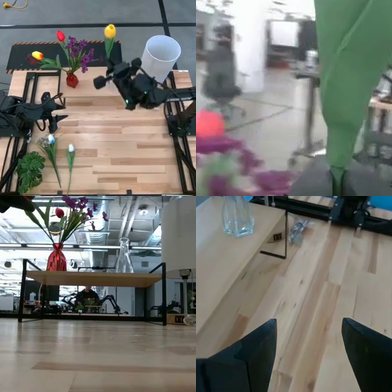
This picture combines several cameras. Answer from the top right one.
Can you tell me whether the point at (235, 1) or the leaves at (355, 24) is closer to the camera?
the leaves at (355, 24)

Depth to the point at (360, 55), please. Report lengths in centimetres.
I'd say 9.3 cm.

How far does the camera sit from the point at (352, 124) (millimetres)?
Estimated at 96 mm.

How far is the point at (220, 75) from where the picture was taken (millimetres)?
Estimated at 5239 mm.

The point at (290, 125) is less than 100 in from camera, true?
No.

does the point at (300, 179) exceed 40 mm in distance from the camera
Yes.

